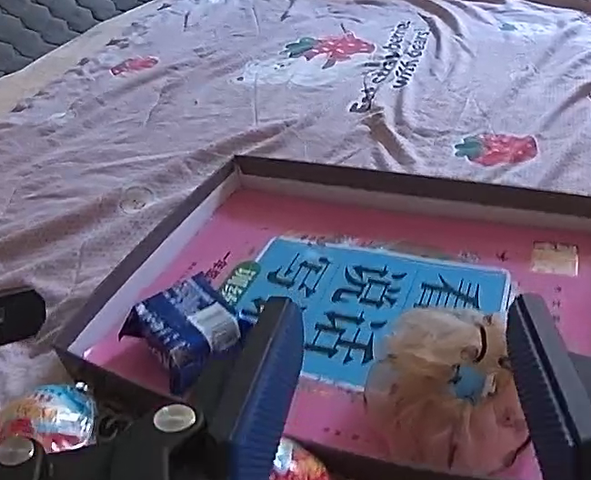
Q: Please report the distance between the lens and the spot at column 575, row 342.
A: about 28.1 cm
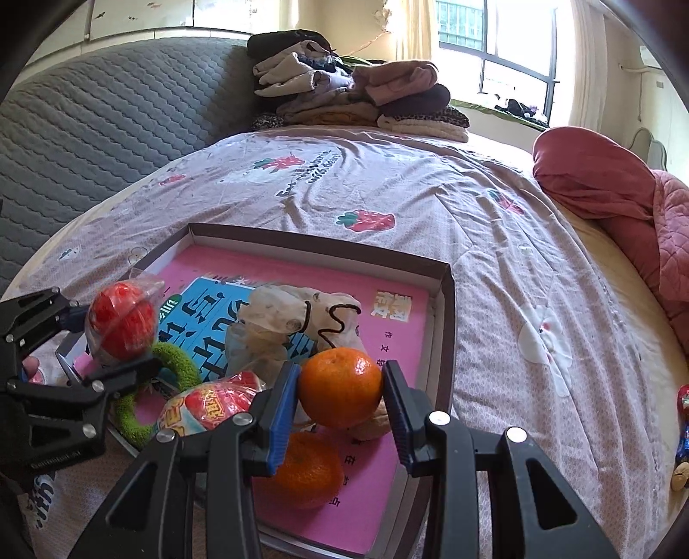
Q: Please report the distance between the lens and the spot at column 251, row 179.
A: about 43.0 cm
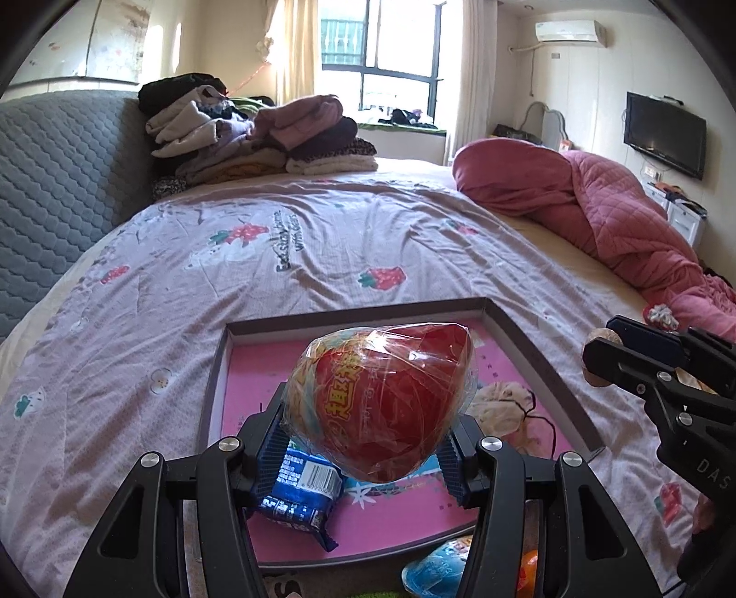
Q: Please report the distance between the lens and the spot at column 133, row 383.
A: about 21.5 cm
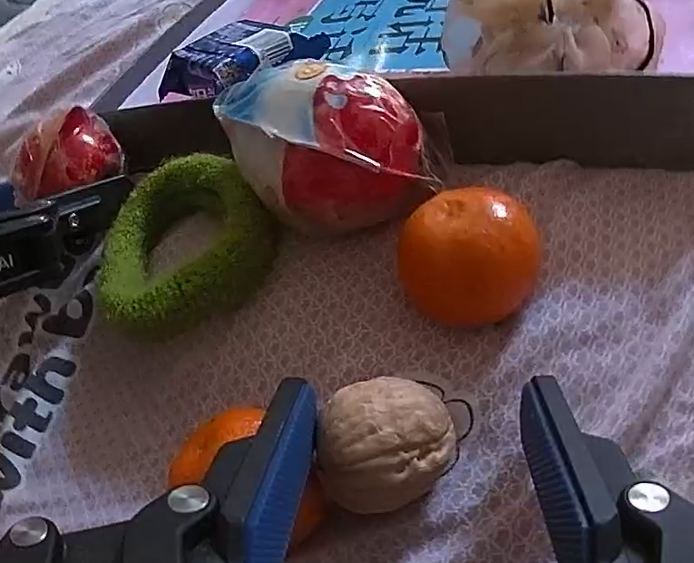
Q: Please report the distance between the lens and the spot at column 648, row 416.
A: about 11.6 cm
